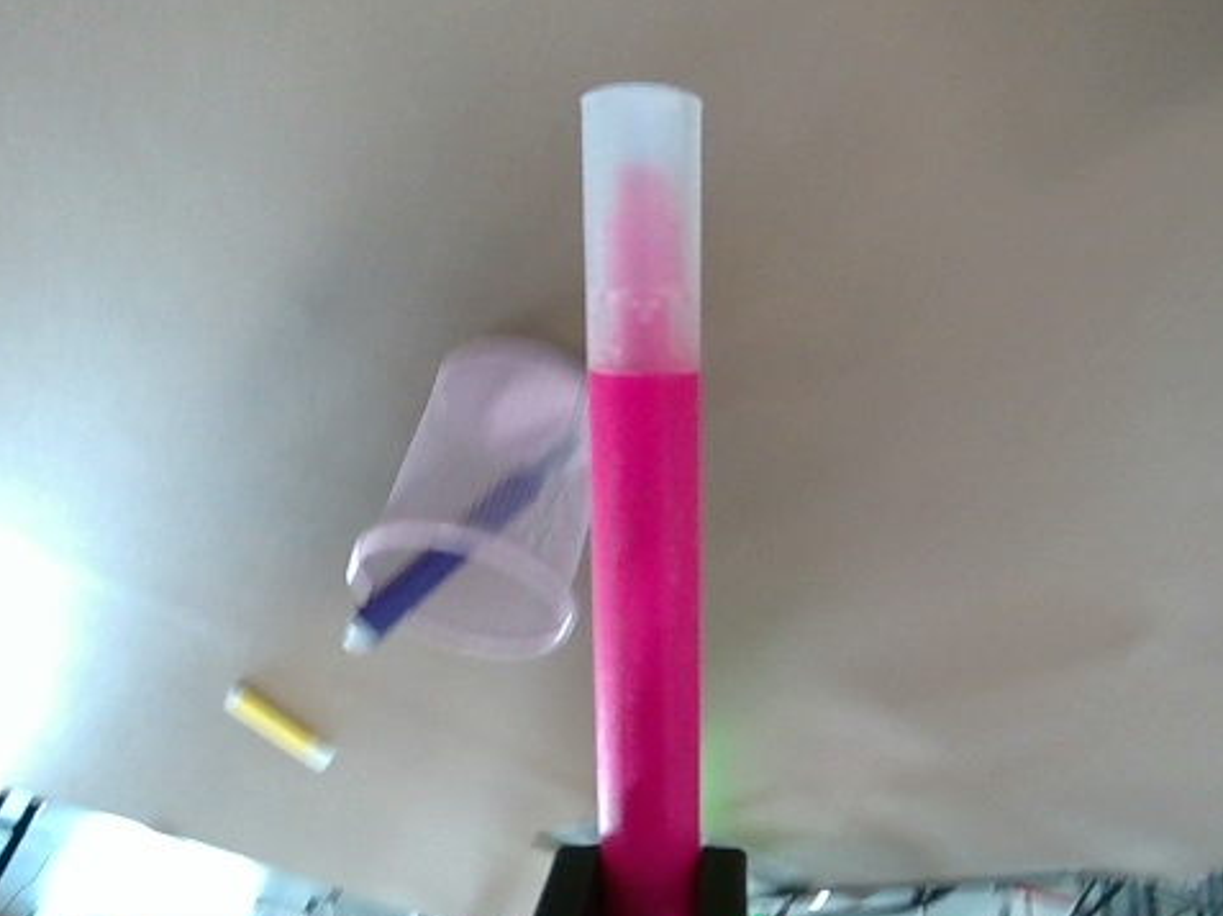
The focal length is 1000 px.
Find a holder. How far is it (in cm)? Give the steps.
Pixel: (524, 414)
Endpoints: (461, 652), (481, 342)
Apparent span = sqrt((481 - 461)**2 + (652 - 342)**2) = 311 px
Actual span ~ 12.9 cm
Distance = focal length * actual span / apparent span = 1000 * 12.9 / 311 = 41.5 cm
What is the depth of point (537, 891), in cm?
120.4
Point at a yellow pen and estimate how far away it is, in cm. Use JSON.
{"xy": [280, 722], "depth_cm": 82.5}
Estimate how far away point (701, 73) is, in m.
0.296
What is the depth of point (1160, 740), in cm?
60.9
